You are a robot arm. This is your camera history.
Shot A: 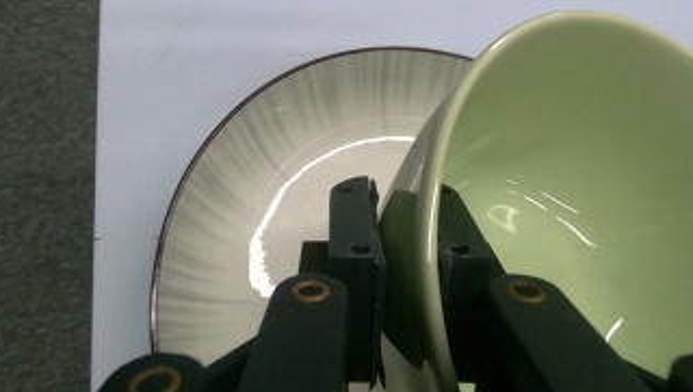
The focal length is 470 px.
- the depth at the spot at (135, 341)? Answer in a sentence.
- The distance between the lens and the spot at (135, 341) is 5.6 inches.
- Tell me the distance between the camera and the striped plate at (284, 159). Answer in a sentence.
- Measured from the camera, the striped plate at (284, 159) is 6.5 inches away.
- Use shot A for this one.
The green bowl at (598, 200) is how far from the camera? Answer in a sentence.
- From where the picture was taken, the green bowl at (598, 200) is about 5.6 inches away.
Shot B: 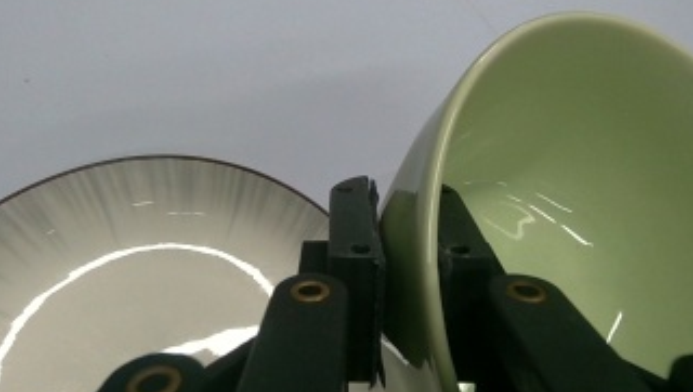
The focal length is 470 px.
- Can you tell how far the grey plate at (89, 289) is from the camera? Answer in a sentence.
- Measured from the camera, the grey plate at (89, 289) is 7.2 inches away.
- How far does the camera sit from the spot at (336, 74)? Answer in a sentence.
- The spot at (336, 74) appears at a camera distance of 10.5 inches.
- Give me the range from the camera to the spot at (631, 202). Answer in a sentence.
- The z-distance from the camera to the spot at (631, 202) is 5.3 inches.
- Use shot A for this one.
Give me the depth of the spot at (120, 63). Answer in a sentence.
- The scene depth at the spot at (120, 63) is 7.0 inches.
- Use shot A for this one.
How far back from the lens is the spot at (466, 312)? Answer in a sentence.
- From where the picture was taken, the spot at (466, 312) is about 3.0 inches away.
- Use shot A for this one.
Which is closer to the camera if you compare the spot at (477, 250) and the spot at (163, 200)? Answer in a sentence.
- Of the spot at (477, 250) and the spot at (163, 200), the lower depth value goes to the spot at (477, 250).
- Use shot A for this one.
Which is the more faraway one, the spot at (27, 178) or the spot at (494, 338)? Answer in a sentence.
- Comparing how far the spot at (27, 178) and the spot at (494, 338) are from the camera, the farther is the spot at (27, 178).
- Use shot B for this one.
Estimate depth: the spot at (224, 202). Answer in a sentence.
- The depth of the spot at (224, 202) is 7.8 inches.
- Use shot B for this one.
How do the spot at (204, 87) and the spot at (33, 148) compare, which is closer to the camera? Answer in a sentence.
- Between the spot at (204, 87) and the spot at (33, 148), the one more in the foreground is the spot at (33, 148).
